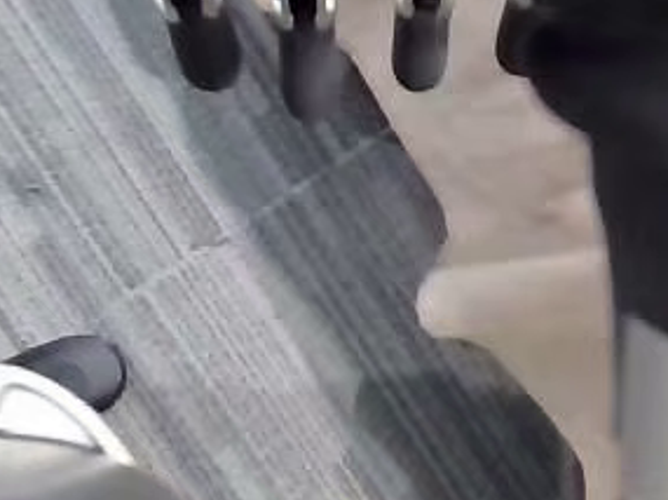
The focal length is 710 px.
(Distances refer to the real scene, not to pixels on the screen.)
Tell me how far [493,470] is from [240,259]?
0.304m

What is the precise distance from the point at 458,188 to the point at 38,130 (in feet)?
1.101

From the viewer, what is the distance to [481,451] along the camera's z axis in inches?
26.01

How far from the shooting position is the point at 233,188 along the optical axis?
603mm

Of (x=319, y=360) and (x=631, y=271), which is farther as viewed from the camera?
(x=319, y=360)

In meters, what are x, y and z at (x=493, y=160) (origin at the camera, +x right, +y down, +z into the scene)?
(0.086, -0.048, 0.371)

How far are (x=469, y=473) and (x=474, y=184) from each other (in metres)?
0.352

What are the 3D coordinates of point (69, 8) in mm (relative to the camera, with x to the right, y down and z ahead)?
(-211, -194, 568)

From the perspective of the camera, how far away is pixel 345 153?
0.633 m

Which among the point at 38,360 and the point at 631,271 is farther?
the point at 38,360

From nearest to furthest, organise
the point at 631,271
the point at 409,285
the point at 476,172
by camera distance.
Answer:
the point at 631,271, the point at 476,172, the point at 409,285

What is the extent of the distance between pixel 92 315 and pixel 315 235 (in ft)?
0.620

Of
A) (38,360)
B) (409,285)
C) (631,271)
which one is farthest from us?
(409,285)

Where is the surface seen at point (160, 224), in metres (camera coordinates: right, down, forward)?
(-0.139, -0.022, 0.583)

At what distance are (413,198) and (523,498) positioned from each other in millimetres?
298

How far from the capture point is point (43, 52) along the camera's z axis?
56.1 centimetres

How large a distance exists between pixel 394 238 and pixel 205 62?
488 millimetres

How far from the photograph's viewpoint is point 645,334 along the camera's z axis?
6.5 cm

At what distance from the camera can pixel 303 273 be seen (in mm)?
618

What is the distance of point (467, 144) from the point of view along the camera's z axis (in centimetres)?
38.7

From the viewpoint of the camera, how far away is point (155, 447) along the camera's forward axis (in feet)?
1.884

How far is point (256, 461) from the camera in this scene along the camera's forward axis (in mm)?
599
